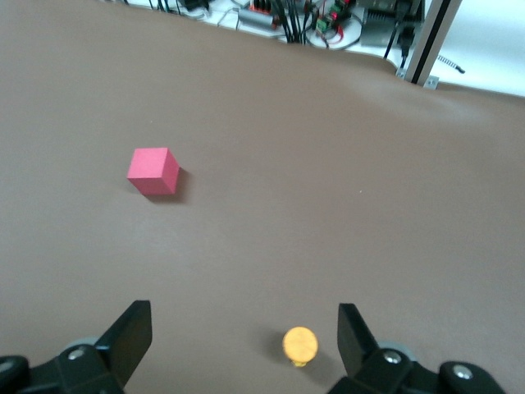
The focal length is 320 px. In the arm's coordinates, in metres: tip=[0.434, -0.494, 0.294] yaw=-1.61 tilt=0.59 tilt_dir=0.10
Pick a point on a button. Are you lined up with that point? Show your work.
Button: at (299, 345)
Spot straight below the gripper: (280, 351)
Error right in the image ≈ 0.026 m
Error up in the image ≈ 0.001 m
Image right, in the arm's axes = (cos(yaw), sin(yaw)) = (cos(-1.61), sin(-1.61)) = (-0.039, -0.999)
Image up, in the arm's axes = (-sin(yaw), cos(yaw)) = (0.999, -0.039)
Move = error right × image right + error up × image up = 0.026 × (-0.039, -0.999) + 0.001 × (0.999, -0.039) = (0.000, -0.026) m
New position = tip + move = (0.434, -0.494) + (0.000, -0.026) = (0.434, -0.520) m
Length of the move = √(0.000² + (-0.026)²) = 0.026 m
Lined up (within 0.02 m)? 0.026 ≥ 0.02, so no
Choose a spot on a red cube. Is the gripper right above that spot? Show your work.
Red cube: at (153, 171)
Spot straight below the gripper: (280, 351)
Error right in the image ≈ -0.189 m
Error up in the image ≈ 0.263 m
Image right, in the arm's axes = (cos(yaw), sin(yaw)) = (cos(-1.61), sin(-1.61)) = (-0.039, -0.999)
Image up, in the arm's axes = (-sin(yaw), cos(yaw)) = (0.999, -0.039)
Move = error right × image right + error up × image up = -0.189 × (-0.039, -0.999) + 0.263 × (0.999, -0.039) = (0.270, 0.179) m
New position = tip + move = (0.434, -0.494) + (0.270, 0.179) = (0.704, -0.315) m
Length of the move = √(0.270² + 0.179²) = 0.324 m
Lined up (within 0.02 m)? 0.324 ≥ 0.02, so no
